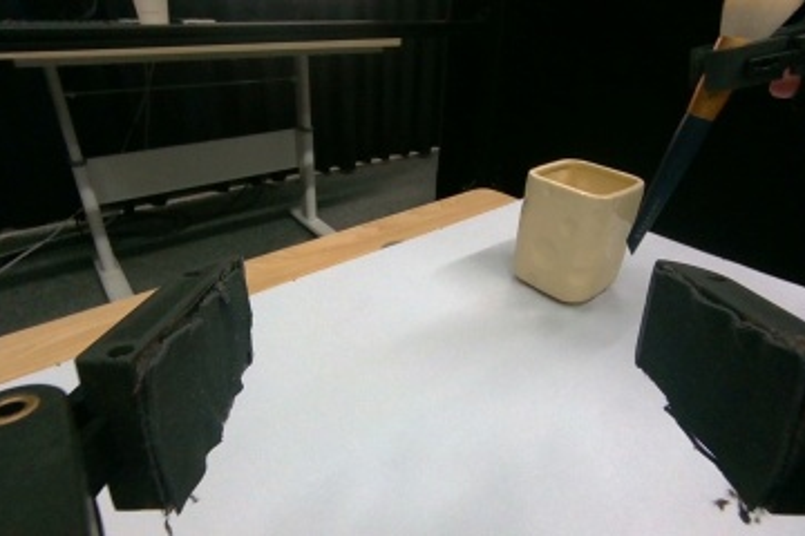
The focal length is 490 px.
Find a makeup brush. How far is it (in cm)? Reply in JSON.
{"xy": [743, 30], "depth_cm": 28.3}
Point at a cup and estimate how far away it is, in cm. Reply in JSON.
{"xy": [582, 195], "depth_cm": 39.8}
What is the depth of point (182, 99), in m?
1.862
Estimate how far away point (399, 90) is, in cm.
265.0
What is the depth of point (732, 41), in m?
0.287
